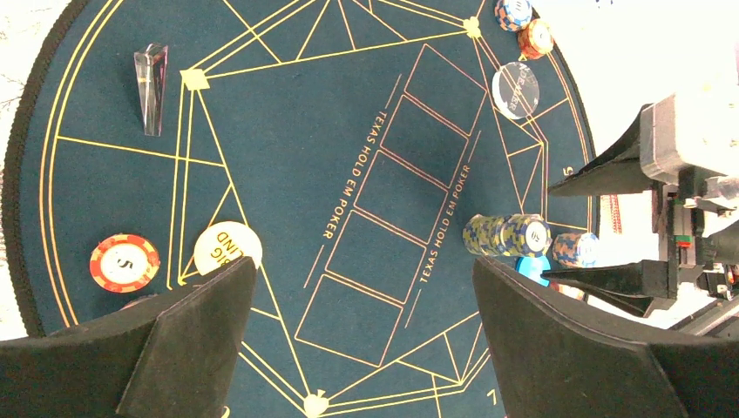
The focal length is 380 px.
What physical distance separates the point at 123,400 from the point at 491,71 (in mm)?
435

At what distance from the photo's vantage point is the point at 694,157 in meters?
0.169

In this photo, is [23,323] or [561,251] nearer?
[23,323]

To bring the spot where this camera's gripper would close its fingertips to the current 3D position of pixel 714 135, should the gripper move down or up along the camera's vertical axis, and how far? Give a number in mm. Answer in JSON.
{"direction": "up", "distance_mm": 55}

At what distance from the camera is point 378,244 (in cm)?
35.2

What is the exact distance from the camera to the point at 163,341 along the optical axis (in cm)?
8.2

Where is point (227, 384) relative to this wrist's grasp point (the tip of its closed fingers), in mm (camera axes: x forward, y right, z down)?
(-27, -45, 38)

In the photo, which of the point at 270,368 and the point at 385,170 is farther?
the point at 385,170

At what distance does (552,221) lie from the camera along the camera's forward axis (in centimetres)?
44.9

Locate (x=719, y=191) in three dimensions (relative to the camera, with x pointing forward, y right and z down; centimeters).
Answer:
(17.2, 16.1, -1.0)

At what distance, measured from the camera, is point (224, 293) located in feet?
0.381

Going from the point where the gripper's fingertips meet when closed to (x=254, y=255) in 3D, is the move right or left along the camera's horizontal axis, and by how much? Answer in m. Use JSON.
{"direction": "left", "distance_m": 0.092}

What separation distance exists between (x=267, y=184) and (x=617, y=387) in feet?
0.930

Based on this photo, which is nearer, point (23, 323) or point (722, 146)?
point (722, 146)

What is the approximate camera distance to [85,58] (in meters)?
0.261

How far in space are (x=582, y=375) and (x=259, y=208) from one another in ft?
0.891

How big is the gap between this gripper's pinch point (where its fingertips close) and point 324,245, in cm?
18.5

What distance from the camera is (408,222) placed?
0.366 metres

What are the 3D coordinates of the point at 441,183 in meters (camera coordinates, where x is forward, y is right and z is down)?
(0.384, 0.072, -0.030)

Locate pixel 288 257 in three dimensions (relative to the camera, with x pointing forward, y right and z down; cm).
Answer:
(31.6, -7.0, 3.7)

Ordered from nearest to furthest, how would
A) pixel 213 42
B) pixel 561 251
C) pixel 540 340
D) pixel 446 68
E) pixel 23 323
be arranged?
pixel 540 340
pixel 23 323
pixel 213 42
pixel 446 68
pixel 561 251

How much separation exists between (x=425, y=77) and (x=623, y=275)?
9.83 inches

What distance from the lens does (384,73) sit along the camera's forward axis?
36.0cm

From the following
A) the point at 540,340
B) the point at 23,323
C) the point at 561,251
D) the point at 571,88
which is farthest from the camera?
the point at 571,88

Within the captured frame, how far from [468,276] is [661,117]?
9.53 inches

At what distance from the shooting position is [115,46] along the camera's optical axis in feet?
0.881

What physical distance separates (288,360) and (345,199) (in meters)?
0.146
